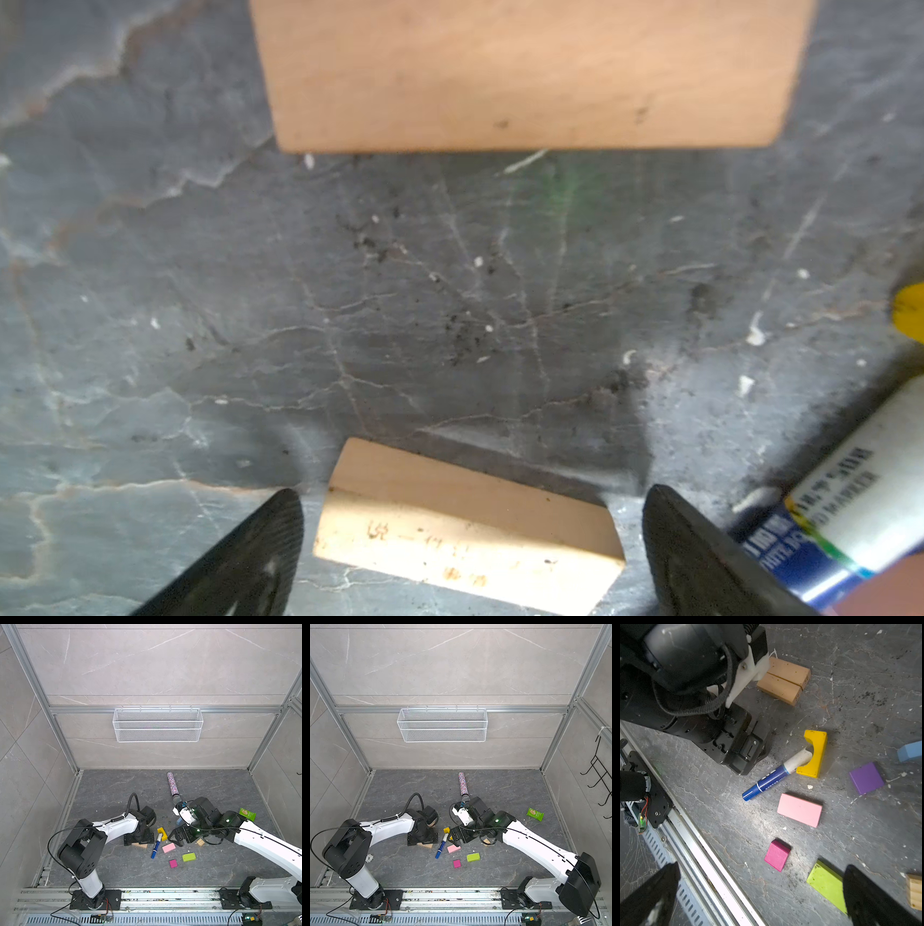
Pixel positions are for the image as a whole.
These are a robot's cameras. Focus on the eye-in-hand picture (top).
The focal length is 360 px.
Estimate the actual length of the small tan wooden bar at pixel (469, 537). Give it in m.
0.076 m or so.
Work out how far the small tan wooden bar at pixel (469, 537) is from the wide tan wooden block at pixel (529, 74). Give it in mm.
Close to 92 mm.
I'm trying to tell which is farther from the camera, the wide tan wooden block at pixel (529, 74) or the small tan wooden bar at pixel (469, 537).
The small tan wooden bar is the more distant one.
